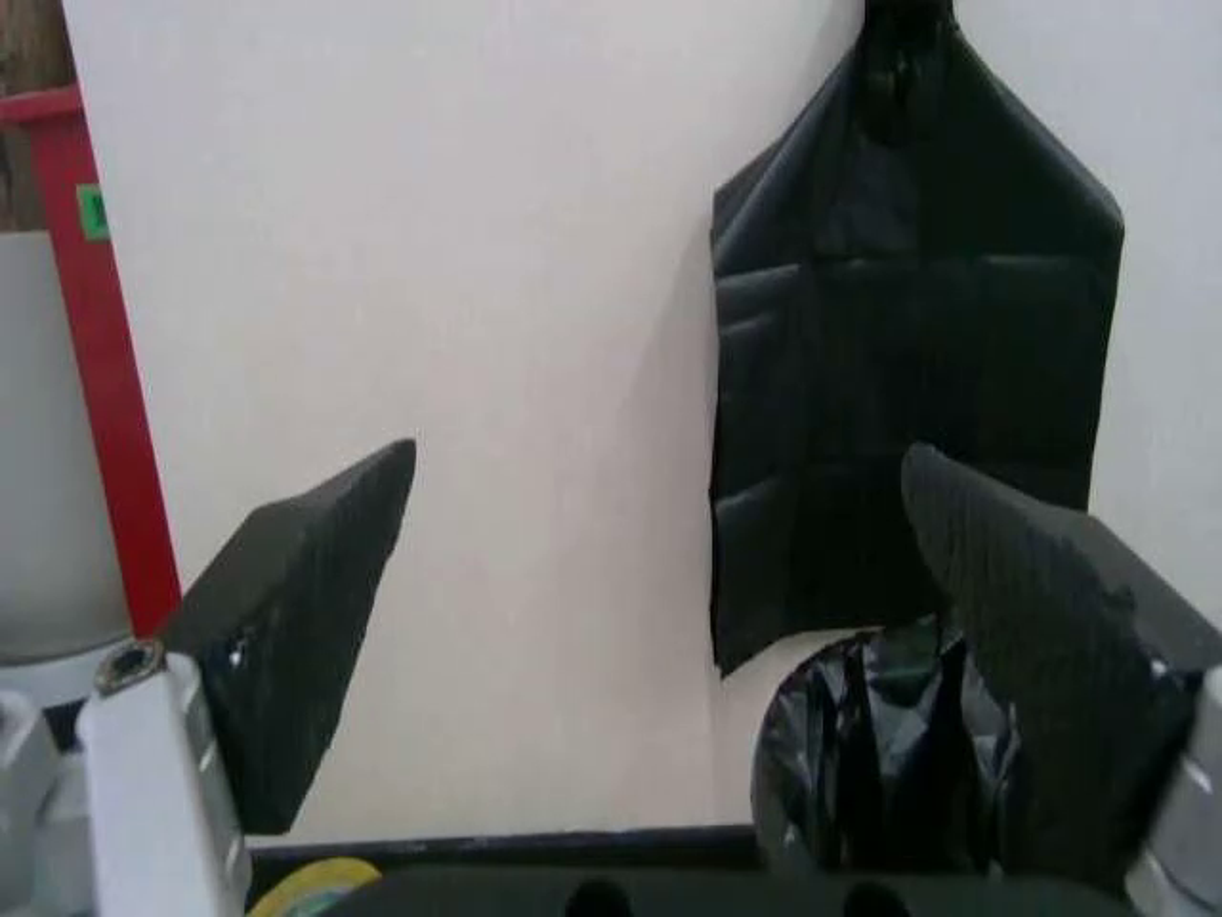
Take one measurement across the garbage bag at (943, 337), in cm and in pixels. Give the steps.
True span ≈ 29.1 cm
Edge pixels: (718, 337), (1108, 337)
Span in the image = 1108 - 718 = 390 px
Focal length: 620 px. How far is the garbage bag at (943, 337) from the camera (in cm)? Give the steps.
Depth = focal length · true span / span in the image = 620 · 29.1 / 390 = 46.3 cm
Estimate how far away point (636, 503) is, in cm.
53.2
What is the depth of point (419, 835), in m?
0.610
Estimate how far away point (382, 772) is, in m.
0.595
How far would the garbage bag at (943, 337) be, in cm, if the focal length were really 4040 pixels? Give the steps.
Depth = focal length · true span / span in the image = 4040 · 29.1 / 390 = 301.4 cm
